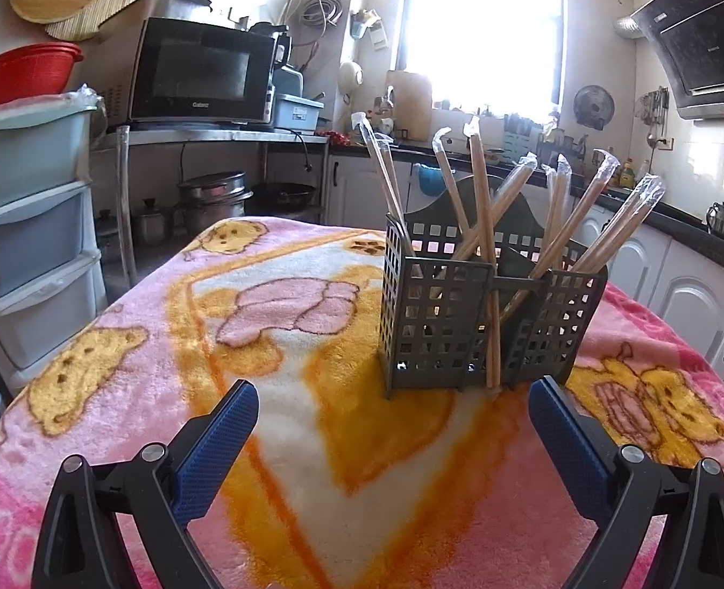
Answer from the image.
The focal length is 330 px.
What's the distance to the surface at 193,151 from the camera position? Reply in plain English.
The camera sees the surface at 193,151 at a depth of 114.1 centimeters.

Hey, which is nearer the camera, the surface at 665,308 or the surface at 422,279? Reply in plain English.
Of the surface at 665,308 and the surface at 422,279, the one in front from the camera's view is the surface at 422,279.

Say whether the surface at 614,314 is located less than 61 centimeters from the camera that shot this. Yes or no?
Yes.

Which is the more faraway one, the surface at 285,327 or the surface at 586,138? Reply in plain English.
From the camera's viewpoint, the farther of the surface at 285,327 and the surface at 586,138 is the surface at 586,138.

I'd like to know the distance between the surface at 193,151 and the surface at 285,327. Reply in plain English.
Measured in 3D, the distance from the surface at 193,151 to the surface at 285,327 is 119.9 centimeters.

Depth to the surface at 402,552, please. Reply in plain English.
The z-distance from the camera to the surface at 402,552 is 12.8 centimeters.

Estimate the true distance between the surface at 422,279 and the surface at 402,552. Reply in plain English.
The estimated distance from the surface at 402,552 to the surface at 422,279 is 16.0 centimeters.

